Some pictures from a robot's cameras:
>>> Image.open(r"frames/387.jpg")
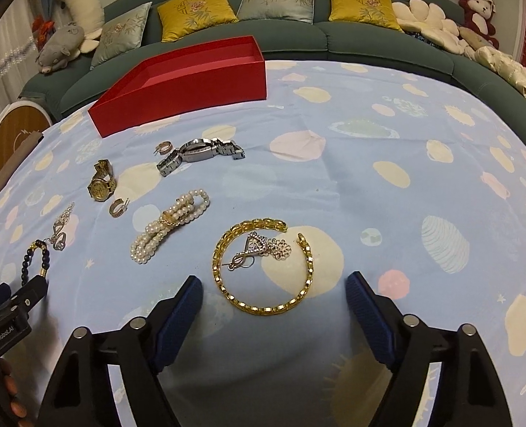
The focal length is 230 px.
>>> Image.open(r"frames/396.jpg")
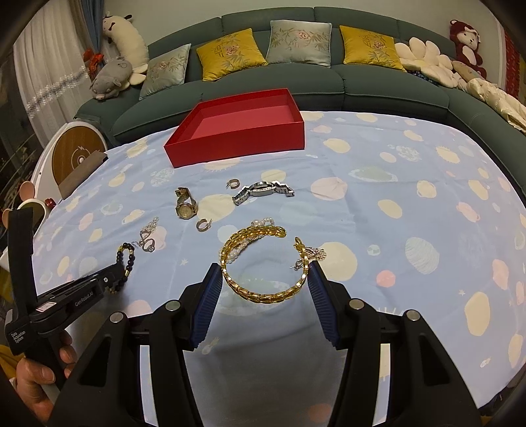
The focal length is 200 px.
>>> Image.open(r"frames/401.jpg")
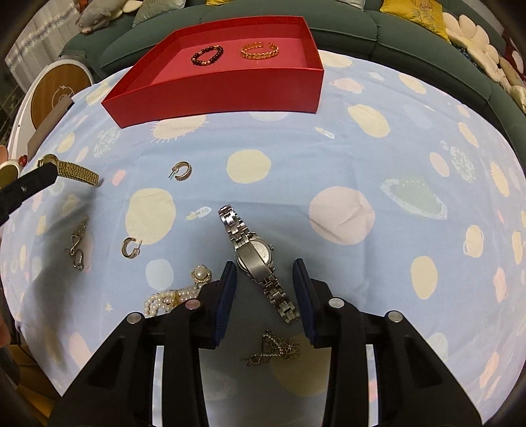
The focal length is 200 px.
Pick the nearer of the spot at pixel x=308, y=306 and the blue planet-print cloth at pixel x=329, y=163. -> spot at pixel x=308, y=306
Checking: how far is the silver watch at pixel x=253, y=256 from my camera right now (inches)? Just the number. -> 4.7
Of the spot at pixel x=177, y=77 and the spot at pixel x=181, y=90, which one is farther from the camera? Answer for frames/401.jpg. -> spot at pixel x=177, y=77
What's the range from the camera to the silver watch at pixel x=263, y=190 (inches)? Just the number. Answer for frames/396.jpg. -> 10.1
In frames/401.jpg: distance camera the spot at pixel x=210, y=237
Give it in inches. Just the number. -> 5.4
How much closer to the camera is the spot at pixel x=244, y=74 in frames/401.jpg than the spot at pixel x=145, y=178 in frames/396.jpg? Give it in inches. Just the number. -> 8.2
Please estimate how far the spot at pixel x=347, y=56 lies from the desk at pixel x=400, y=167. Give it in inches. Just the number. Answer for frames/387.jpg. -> 32.9
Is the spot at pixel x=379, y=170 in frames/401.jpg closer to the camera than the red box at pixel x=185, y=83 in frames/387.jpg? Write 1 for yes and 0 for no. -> 1
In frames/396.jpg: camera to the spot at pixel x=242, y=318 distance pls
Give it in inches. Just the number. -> 6.3
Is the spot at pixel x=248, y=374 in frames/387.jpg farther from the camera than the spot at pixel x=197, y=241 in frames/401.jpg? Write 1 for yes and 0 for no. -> 0
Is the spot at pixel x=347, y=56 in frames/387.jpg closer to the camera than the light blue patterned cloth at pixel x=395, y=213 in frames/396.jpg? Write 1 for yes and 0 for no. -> 0
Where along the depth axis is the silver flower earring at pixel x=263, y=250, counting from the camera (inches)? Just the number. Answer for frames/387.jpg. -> 5.1
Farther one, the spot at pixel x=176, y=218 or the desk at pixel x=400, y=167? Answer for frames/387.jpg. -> desk at pixel x=400, y=167
